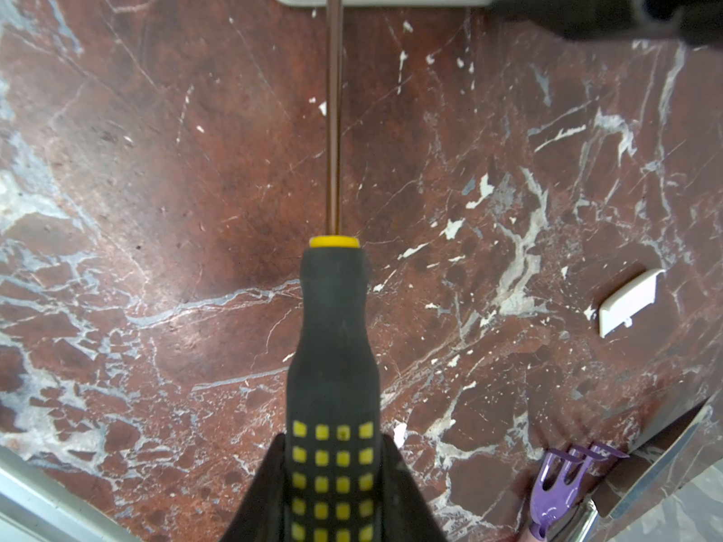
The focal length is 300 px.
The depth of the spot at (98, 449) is 12.7 cm.
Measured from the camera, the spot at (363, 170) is 13.2 cm away.
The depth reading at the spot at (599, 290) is 22.9 cm.
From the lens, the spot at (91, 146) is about 9.2 cm away.
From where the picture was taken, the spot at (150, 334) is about 12.0 cm away.
